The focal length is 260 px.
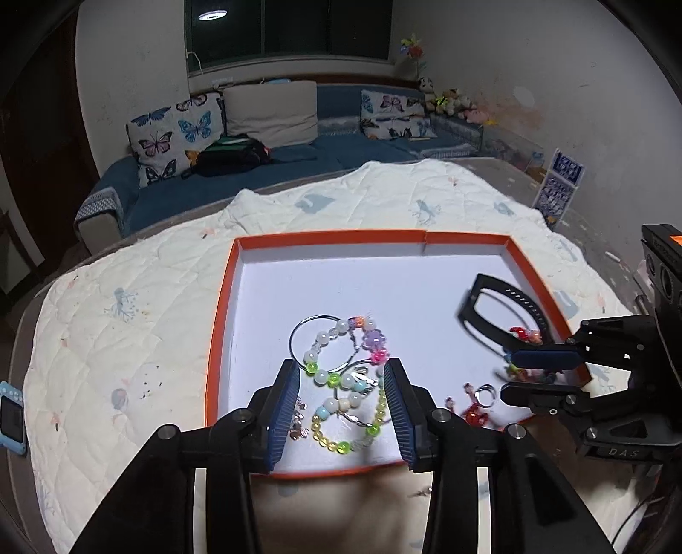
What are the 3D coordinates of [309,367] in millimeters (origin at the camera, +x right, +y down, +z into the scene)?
(-22, 49, 176)

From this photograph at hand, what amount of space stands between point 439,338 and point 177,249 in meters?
0.29

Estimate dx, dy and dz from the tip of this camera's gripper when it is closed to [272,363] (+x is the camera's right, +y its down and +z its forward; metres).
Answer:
(-0.049, 0.013, 0.048)

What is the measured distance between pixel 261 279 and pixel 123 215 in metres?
1.18

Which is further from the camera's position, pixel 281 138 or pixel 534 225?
pixel 281 138

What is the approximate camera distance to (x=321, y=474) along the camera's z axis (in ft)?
0.39

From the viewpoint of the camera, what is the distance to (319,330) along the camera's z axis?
0.20m

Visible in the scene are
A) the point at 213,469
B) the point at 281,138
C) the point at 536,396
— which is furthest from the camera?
the point at 281,138

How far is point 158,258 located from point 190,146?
4.523ft

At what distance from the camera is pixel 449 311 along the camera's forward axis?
21.8 cm

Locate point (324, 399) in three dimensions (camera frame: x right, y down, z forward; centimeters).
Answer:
(-1.2, 6.9, 16.5)

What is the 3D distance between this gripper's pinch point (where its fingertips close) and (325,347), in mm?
61

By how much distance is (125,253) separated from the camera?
0.25 m

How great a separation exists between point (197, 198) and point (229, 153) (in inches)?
12.26

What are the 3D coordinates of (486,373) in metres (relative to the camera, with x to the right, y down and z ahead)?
(0.116, 0.061, 0.180)

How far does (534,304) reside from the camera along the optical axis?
19.7 cm

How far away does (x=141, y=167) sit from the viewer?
105.2 centimetres

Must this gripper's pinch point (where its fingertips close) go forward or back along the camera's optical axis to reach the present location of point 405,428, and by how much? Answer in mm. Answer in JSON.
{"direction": "back", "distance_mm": 51}

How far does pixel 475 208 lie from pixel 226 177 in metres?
1.18

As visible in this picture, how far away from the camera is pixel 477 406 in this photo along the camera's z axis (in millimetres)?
162

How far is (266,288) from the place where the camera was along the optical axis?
222 mm

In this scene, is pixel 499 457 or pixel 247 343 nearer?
pixel 499 457

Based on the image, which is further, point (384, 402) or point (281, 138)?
point (281, 138)

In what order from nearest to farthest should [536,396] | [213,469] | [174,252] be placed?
[213,469]
[536,396]
[174,252]

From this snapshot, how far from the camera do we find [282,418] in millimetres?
86

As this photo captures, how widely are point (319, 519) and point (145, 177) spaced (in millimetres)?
1689

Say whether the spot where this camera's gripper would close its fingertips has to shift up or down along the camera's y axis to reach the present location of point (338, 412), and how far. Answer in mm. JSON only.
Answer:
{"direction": "down", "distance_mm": 41}
